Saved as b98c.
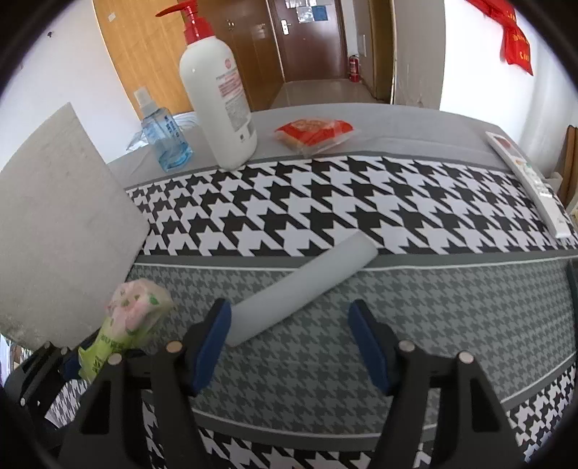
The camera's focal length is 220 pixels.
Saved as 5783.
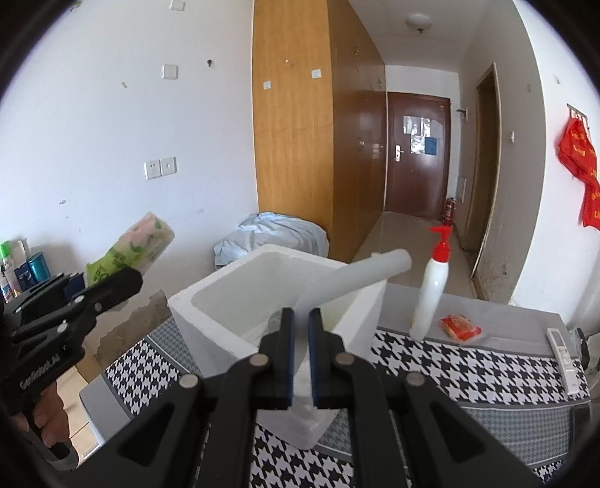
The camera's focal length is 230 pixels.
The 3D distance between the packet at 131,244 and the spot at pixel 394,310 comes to 17.4 inches.
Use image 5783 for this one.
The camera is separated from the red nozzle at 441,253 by 11.6 inches.
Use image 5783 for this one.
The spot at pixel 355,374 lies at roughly 2.8 inches from the camera.
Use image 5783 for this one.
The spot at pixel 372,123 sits 83.9 inches from the camera.
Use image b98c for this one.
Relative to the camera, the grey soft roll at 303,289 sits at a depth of 4.6 inches.
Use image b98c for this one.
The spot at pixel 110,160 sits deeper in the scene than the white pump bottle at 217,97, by 30.6 inches.
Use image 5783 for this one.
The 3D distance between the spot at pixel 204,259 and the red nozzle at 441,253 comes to 51.0 inches.
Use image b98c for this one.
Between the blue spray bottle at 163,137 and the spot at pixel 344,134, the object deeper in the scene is the blue spray bottle at 163,137.
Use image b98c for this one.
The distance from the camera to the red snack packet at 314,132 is 7.4 inches.
